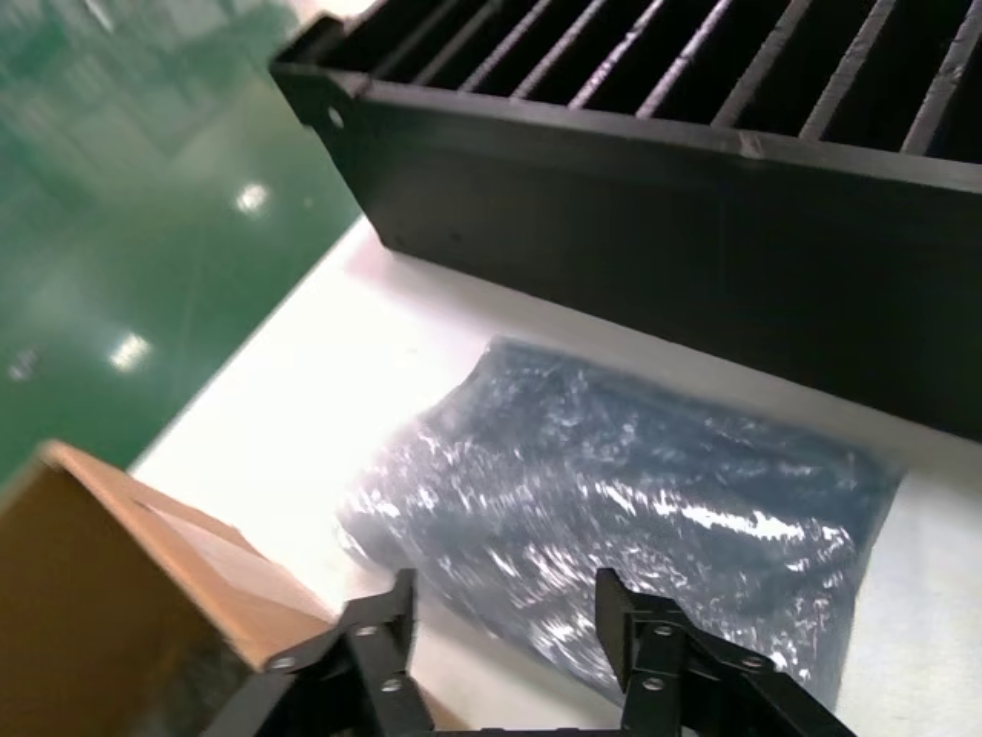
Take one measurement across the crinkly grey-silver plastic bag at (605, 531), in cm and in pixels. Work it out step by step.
True size ≈ 25.9 cm
Endpoints: (376, 459), (852, 609)
Size in the image = √((852 − 376)² + (609 − 459)²) = 499 px
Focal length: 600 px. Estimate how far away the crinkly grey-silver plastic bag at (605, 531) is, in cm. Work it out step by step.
Distance = focal length × true size / size in the image = 600 × 25.9 / 499 = 31.1 cm
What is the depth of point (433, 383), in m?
0.398
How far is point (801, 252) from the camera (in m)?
0.256
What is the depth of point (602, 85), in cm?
32.6
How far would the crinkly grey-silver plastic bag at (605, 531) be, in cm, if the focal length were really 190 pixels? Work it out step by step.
Distance = focal length × true size / size in the image = 190 × 25.9 / 499 = 9.9 cm
